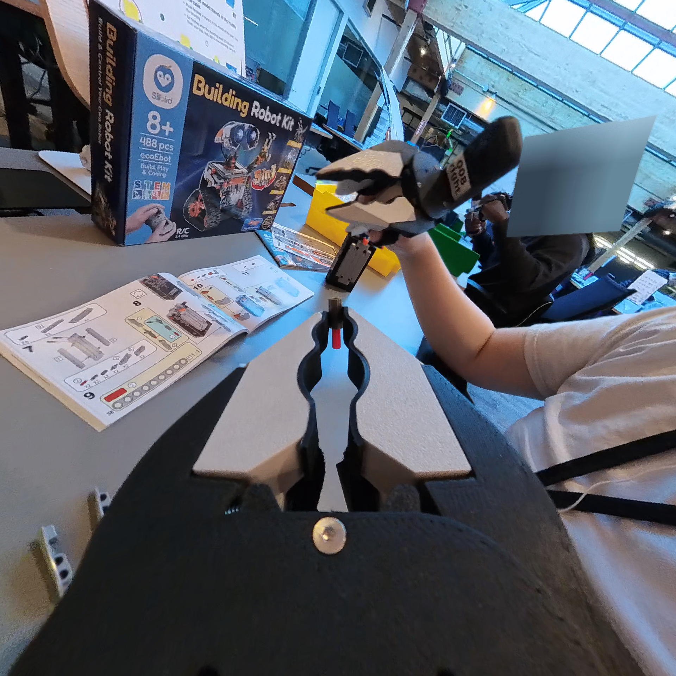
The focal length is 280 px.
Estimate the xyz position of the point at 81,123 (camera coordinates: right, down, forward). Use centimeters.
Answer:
(-160.2, -134.1, 176.9)

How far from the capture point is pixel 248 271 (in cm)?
46.5

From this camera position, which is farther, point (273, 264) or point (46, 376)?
point (273, 264)

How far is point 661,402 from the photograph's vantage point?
0.909 ft

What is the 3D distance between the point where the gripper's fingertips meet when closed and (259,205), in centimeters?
48.1

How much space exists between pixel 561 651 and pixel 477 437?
0.04 meters

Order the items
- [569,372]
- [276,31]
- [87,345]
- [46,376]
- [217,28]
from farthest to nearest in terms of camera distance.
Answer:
1. [276,31]
2. [217,28]
3. [569,372]
4. [87,345]
5. [46,376]

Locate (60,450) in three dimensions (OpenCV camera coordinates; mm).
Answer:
(-194, 78, 198)

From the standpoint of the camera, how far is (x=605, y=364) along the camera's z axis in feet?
1.10

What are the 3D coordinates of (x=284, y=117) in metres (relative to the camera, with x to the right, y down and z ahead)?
(-0.085, -0.350, 0.450)

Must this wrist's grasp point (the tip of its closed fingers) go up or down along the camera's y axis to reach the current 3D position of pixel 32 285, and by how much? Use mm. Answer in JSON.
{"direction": "up", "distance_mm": 37}

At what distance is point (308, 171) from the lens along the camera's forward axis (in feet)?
15.59

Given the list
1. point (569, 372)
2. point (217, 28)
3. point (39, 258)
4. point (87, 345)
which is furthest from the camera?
point (217, 28)

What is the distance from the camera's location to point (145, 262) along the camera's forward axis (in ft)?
1.23

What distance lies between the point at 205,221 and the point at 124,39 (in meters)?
0.22

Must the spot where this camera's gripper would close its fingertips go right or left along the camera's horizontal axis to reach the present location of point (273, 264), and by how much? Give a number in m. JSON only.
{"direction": "left", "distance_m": 0.118}

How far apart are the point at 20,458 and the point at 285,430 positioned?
23.0cm

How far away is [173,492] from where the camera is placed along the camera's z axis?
0.199 feet

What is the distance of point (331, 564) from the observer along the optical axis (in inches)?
1.84

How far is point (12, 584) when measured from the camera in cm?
14.9

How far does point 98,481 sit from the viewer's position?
0.20 metres

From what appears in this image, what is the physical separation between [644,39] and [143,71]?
7880 millimetres

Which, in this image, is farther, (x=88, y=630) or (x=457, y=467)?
(x=457, y=467)

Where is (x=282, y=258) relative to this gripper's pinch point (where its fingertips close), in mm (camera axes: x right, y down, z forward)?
(-107, -140, 395)

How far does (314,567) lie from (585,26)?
8.03 metres

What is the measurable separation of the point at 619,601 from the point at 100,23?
0.64m
